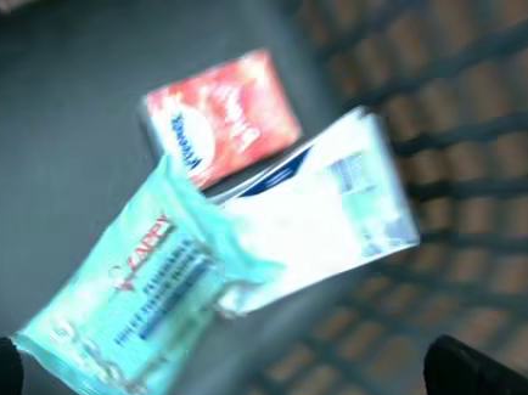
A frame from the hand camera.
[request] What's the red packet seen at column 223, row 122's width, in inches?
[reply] It measures about 2.8 inches.
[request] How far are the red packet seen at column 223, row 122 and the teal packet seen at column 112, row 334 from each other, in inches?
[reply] About 4.6 inches, straight-line.
